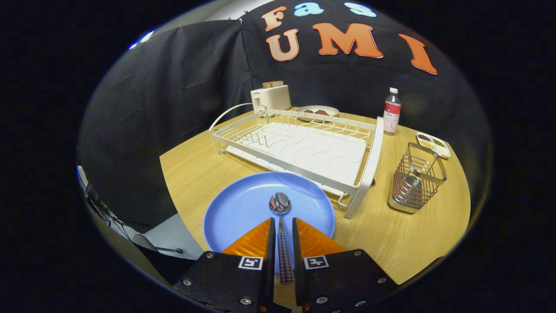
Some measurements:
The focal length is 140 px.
Operator: camera to the white toaster at 271,96 distance pls
Robot: 546 millimeters.
Operator: How far off is the white dish rack at 300,148 from whoever took this picture?
Robot: 355 millimeters.
Operator: Range to the metal spoon at 280,204?
Robot: 202 millimeters.
Operator: Find the distance between the red label at 392,111 and the camera.
Robot: 318 millimeters.
Operator: How far away from the viewer does the round blue plate at 243,208 sit?
Robot: 213 millimeters.
Operator: What is the depth value of the point at 215,191?
Robot: 264 millimeters.
Operator: What's the camera depth reading for the point at 170,133?
Robot: 694 millimeters.
Operator: need distance the white dish rack at 300,148 to the metal spoon at 280,204
Robot: 196 millimeters.
